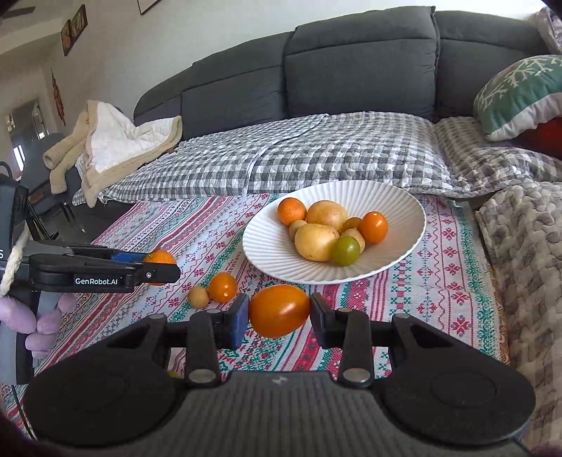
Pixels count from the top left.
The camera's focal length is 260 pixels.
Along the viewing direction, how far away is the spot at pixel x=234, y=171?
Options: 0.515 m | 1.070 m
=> 0.515 m
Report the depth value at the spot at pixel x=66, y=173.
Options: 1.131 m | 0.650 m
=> 1.131 m
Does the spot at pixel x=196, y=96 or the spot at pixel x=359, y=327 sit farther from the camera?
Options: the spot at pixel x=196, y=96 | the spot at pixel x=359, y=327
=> the spot at pixel x=196, y=96
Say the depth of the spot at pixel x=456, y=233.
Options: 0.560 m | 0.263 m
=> 0.263 m
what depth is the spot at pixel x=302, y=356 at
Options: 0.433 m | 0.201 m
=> 0.201 m
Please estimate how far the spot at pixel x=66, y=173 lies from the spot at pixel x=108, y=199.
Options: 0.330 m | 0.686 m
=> 0.686 m
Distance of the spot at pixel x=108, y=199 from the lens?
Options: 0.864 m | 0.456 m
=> 0.864 m
